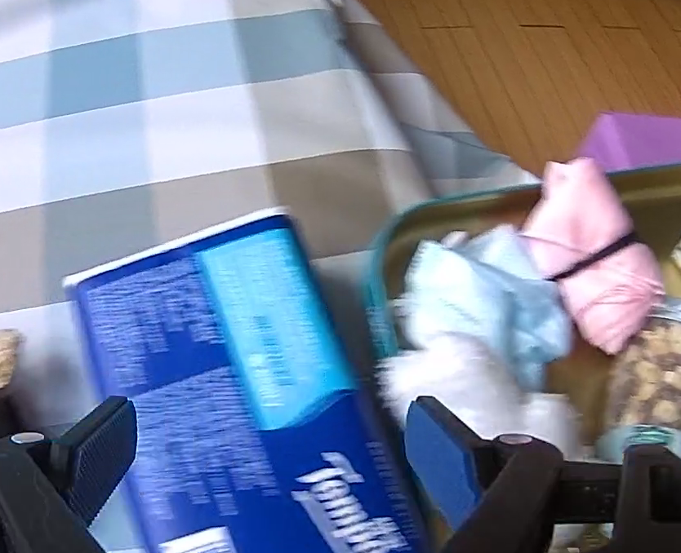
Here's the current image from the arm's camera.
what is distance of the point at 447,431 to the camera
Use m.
0.116 m
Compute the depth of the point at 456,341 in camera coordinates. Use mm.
209 mm
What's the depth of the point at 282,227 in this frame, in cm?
23.7 cm
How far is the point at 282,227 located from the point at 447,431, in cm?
13.8 cm
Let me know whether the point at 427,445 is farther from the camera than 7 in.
no
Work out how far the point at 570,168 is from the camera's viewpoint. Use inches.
10.1 in
